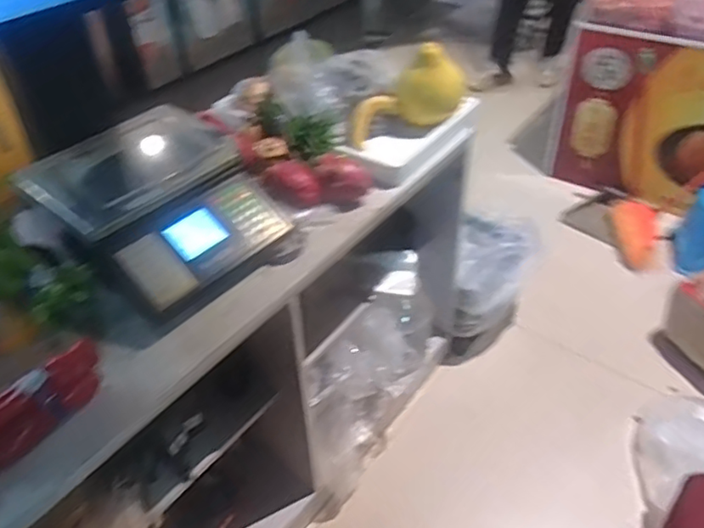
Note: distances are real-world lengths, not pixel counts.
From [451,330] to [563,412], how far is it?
0.38 meters

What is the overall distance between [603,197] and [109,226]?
1.96 m

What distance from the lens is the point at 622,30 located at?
6.972 feet

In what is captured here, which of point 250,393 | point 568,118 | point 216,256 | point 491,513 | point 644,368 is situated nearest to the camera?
point 216,256

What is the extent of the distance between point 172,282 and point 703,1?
6.654ft

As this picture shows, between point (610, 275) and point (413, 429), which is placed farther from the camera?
point (610, 275)

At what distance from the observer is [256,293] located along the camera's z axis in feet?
3.54

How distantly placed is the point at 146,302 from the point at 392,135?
2.236ft

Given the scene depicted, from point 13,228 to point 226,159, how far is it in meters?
0.39

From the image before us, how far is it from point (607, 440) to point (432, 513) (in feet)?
1.68

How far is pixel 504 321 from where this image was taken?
1905 millimetres

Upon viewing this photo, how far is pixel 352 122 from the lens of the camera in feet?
4.46

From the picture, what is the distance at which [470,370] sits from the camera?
191.6 cm

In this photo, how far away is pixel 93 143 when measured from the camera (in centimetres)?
117.2

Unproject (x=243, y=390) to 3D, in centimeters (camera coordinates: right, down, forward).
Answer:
(-22.8, 26.3, 126.4)

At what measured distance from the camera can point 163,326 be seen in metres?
0.98

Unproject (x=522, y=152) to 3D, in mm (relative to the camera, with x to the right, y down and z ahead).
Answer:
(766, -505, 2761)

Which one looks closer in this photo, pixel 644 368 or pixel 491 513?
pixel 491 513

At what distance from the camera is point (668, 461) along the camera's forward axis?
1.57m

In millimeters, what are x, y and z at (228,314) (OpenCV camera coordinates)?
(-212, 86, 1033)

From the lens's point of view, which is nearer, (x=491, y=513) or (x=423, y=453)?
(x=491, y=513)

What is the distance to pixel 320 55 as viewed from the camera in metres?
1.59

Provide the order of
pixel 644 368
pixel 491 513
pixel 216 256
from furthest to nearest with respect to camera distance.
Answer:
pixel 644 368 → pixel 491 513 → pixel 216 256
